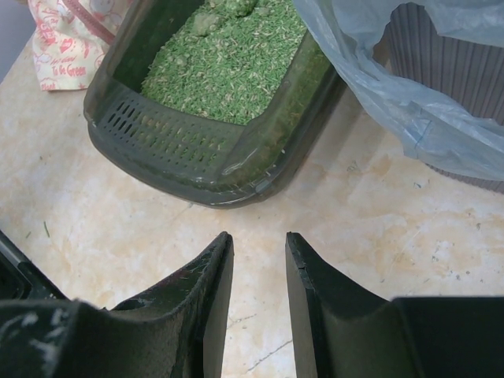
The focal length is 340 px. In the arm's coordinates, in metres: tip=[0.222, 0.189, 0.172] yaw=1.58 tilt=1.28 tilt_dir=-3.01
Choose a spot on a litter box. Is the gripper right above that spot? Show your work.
Litter box: pixel (221, 164)
Going straight down, the gripper lands at: (333, 283)
Offset right in the image ≈ -0.066 m
Offset up in the image ≈ 0.084 m
Image right, in the arm's axes = (cos(yaw), sin(yaw)) = (cos(1.58), sin(1.58)) = (-0.009, 1.000)
Image up, in the arm's axes = (-sin(yaw), cos(yaw)) = (-1.000, -0.009)
Move = offset right × image right + offset up × image up = -0.066 × (-0.009, 1.000) + 0.084 × (-1.000, -0.009) = (-0.083, -0.067) m
Target = tip + move = (0.222, 0.189) + (-0.083, -0.067) = (0.139, 0.122) m
Distance to move = √((-0.083)² + (-0.067)²) = 0.107 m
Lined up (within 0.02 m)? 0.107 ≥ 0.02, so no
